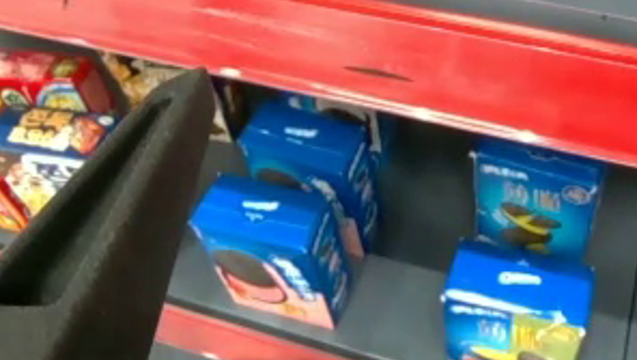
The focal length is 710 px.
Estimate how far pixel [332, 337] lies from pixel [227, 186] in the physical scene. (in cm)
I get 16.5cm.

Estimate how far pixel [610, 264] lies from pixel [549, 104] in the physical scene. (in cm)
I get 43.6cm.

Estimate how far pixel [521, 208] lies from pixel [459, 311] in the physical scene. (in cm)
I get 12.0cm.

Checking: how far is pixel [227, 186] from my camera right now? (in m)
The camera is 0.557m from pixel [227, 186].

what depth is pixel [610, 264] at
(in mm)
612mm from the camera.

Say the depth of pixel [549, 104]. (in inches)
I'd say 9.1in.

